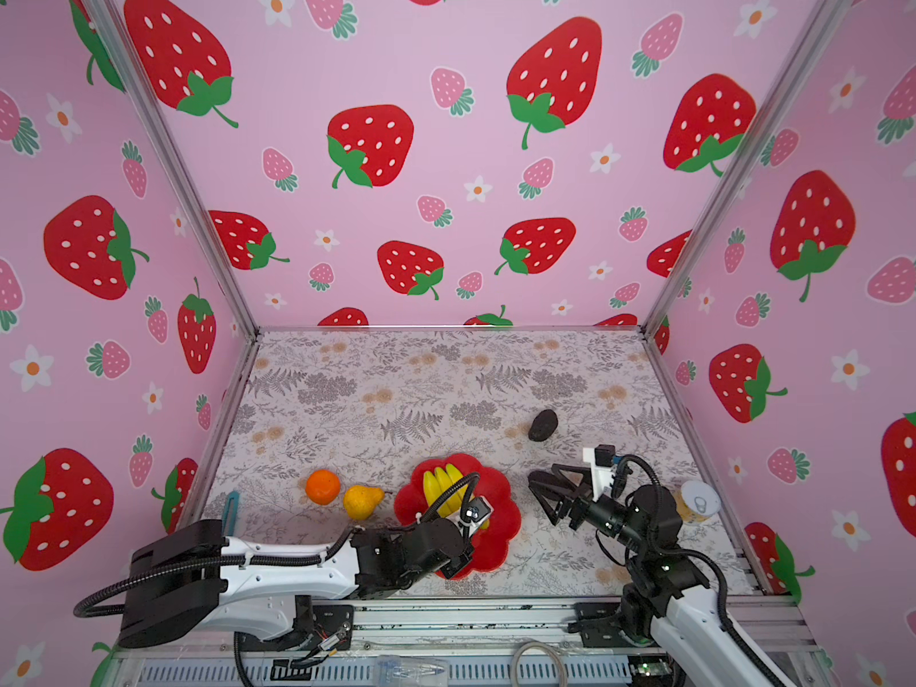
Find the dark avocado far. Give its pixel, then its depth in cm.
(544, 424), 99.5 cm
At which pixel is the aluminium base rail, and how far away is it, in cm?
(353, 641), 74.3 cm
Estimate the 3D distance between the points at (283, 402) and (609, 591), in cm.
84.6
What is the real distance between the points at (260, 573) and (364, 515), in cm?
40.1
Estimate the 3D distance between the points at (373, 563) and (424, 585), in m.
0.281
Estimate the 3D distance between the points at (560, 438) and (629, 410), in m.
0.211
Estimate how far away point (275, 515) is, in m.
0.891
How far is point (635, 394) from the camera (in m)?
1.094
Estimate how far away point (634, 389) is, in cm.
110.8
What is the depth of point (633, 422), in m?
1.041
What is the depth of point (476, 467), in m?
0.915
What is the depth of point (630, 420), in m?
1.042
